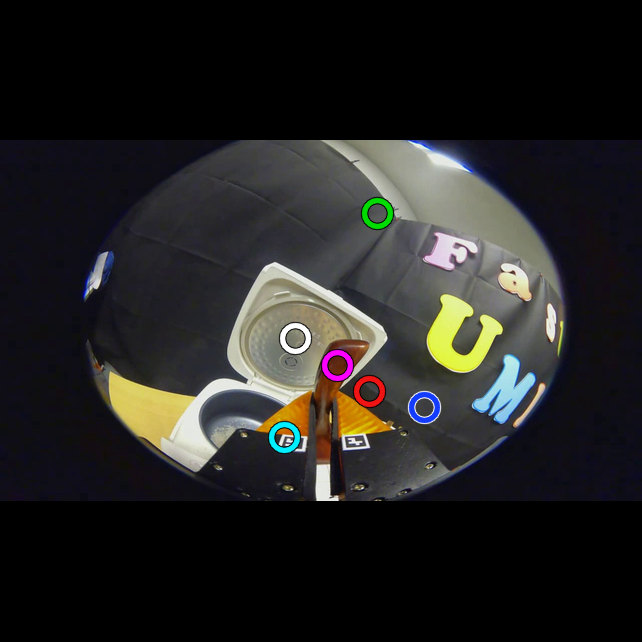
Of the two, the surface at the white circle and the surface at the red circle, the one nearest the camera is the surface at the white circle.
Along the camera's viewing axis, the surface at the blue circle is 0.488 metres out.
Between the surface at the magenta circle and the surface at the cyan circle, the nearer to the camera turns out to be the surface at the cyan circle.
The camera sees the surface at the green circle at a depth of 0.797 metres.
